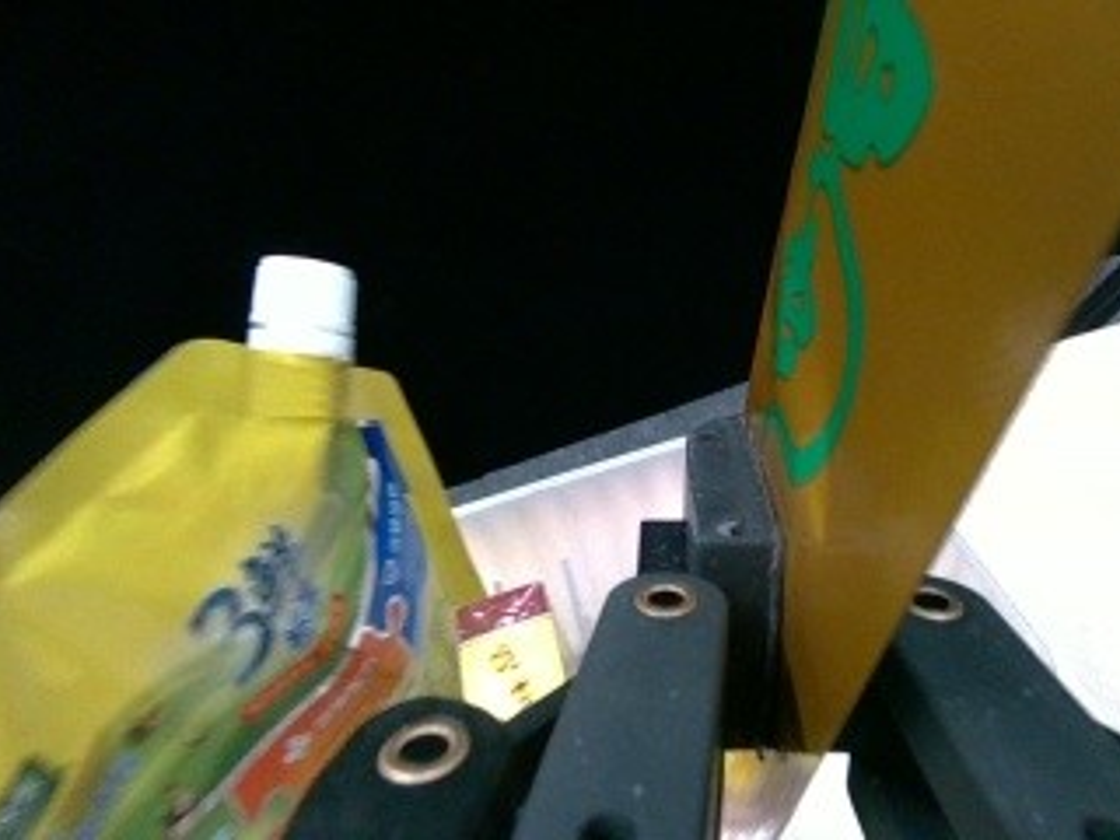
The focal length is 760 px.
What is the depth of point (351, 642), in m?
0.188
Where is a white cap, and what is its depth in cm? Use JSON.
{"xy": [306, 288], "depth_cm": 17.0}
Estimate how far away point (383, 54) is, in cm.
70.9
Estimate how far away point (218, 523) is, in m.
0.149
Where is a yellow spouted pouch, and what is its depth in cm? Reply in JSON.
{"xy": [208, 586], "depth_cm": 14.7}
